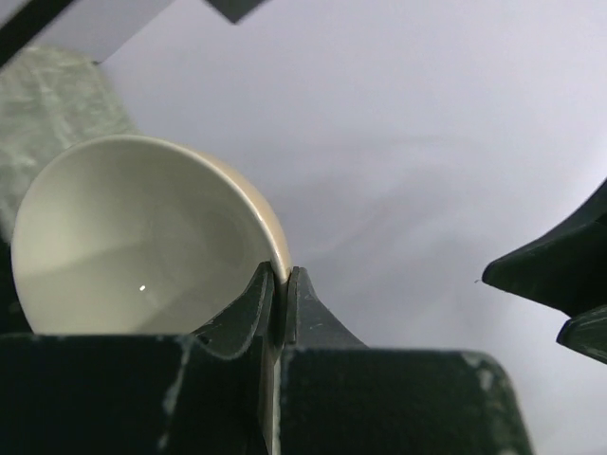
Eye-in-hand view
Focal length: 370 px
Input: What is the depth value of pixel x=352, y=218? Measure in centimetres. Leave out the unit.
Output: 54
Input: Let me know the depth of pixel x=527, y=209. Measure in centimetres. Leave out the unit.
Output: 51
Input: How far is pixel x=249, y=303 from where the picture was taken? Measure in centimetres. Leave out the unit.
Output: 10
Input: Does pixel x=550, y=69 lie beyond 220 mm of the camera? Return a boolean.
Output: true
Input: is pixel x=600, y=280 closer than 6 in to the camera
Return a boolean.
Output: false
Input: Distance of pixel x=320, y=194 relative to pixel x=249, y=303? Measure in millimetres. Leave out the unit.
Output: 441
